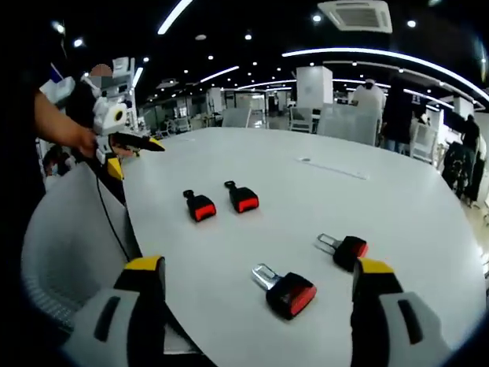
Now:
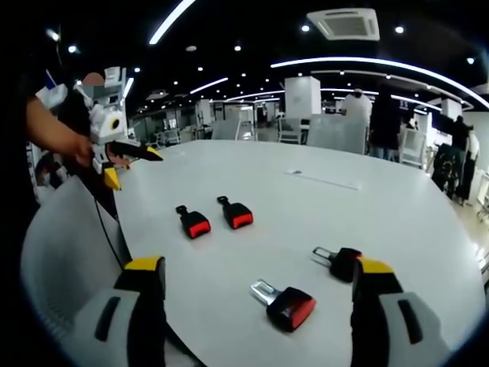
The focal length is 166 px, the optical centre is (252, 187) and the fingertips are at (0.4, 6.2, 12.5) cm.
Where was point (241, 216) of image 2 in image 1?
[247, 200]
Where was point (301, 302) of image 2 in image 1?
[301, 289]
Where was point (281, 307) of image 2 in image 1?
[280, 293]
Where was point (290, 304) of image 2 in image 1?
[290, 290]
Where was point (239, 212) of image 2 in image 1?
[245, 196]
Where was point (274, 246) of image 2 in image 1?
[278, 231]
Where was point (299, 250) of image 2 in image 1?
[303, 236]
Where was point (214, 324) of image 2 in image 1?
[213, 309]
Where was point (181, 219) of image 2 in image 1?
[187, 202]
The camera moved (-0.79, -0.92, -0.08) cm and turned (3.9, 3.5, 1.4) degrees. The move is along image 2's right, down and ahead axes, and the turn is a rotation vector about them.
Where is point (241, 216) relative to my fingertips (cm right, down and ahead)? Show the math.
In image 1: (247, 200)
Lens distortion: small
With the camera's turn undone = (247, 200) rotated by (-3.9, -3.5, -1.4) degrees = (237, 212)
Parallax in x = 237 - 241 = -4 px, too small to triangulate
Depth by eye ≈ 33.9 cm
Right of the camera = (x - centre x) * depth / focal length = (241 - 252) * 33.9 / 166 = -2.2 cm
Down from the camera = (y - centre y) * depth / focal length = (216 - 187) * 33.9 / 166 = 5.9 cm
Offset = (right, down, depth) - fingertips = (-2.2, 5.9, 33.9) - (0.4, 6.2, 12.5) = (-2.6, -0.3, 21.4) cm
Would closing now pinch that exact spot? no
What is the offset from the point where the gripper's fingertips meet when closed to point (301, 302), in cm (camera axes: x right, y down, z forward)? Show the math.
In image 1: (301, 289)
Lens distortion: too large to triangulate
Depth by eye ≈ 15.4 cm
Right of the camera ≈ 5.8 cm
Down from the camera ≈ 13.6 cm
Offset = (right, down, depth) - fingertips = (5.8, 13.6, 15.4) - (0.4, 6.2, 12.5) = (5.4, 7.4, 2.9) cm
Would closing now pinch that exact spot? no
